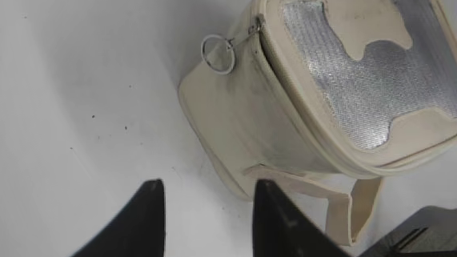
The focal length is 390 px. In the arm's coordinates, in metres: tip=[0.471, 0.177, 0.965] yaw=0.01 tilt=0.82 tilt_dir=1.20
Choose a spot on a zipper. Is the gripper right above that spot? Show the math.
Zipper: at (262, 31)
Going straight down, the gripper lands at: (104, 242)
Gap right in the picture: about 0.063 m
Gap up in the picture: about 0.119 m
Picture right, in the arm's axes = (cos(yaw), sin(yaw)) = (cos(0.01), sin(0.01)) = (1.000, 0.010)
Picture up, in the arm's axes = (-sin(yaw), cos(yaw)) = (-0.010, 1.000)
Move = gap right * picture right + gap up * picture up = 0.063 * (1.000, 0.010) + 0.119 * (-0.010, 1.000) = (0.062, 0.120) m
New position = tip + move = (0.471, 0.177) + (0.062, 0.120) = (0.533, 0.297) m
Distance to move = sqrt(0.062^2 + 0.120^2) = 0.135 m
Lined up (within 0.02 m)? 0.135 >= 0.02, so no
